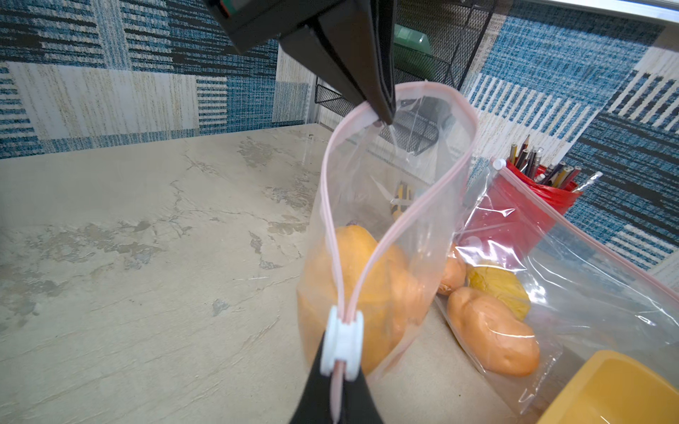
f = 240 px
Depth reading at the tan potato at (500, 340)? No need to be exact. 23 centimetres
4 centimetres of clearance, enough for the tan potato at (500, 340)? no
